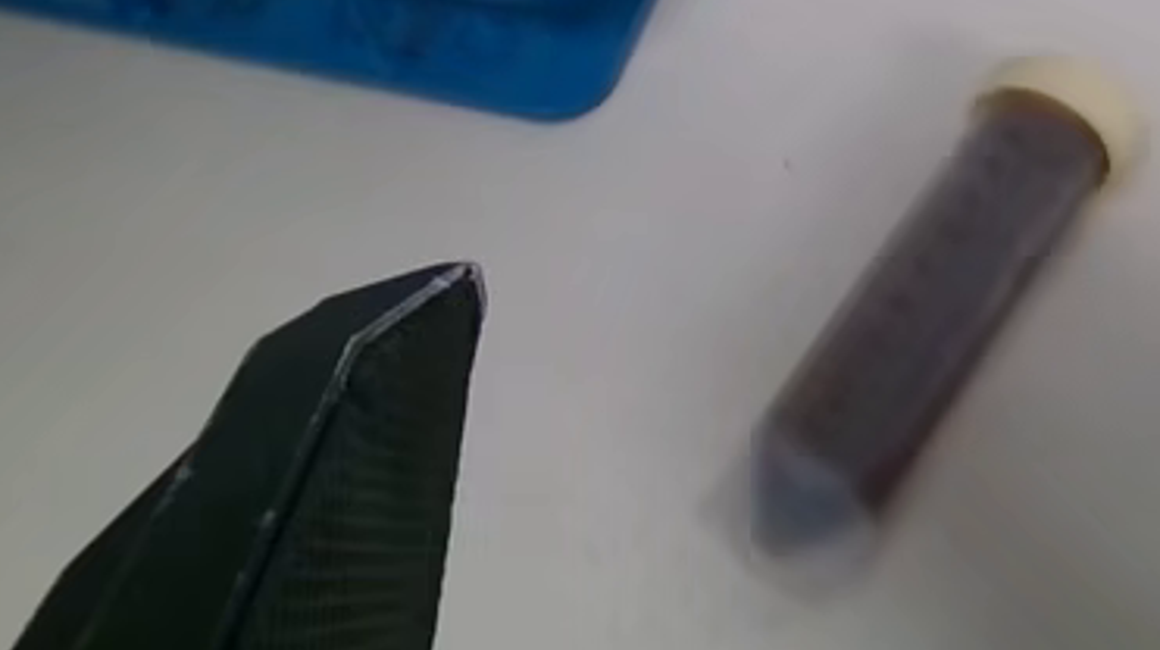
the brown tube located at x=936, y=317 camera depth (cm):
23.0
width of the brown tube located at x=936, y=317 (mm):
28
